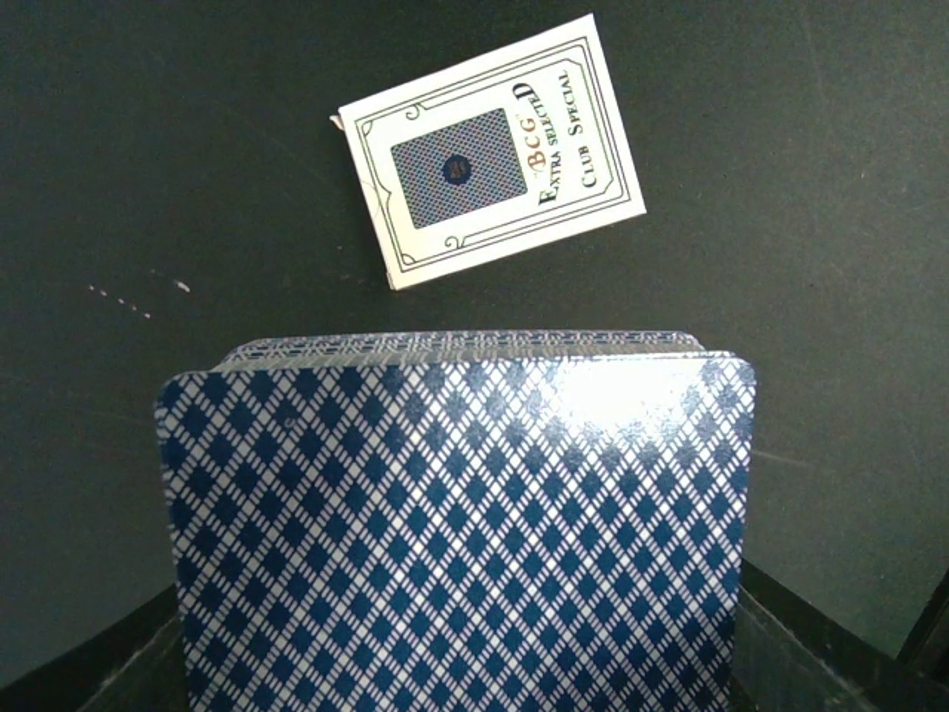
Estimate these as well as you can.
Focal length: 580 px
How far does the camera sit from the cream card box, in millimetres?
~191 mm.
will need to grip the cream card box, how wide is it
Measure in millimetres.
~88 mm.
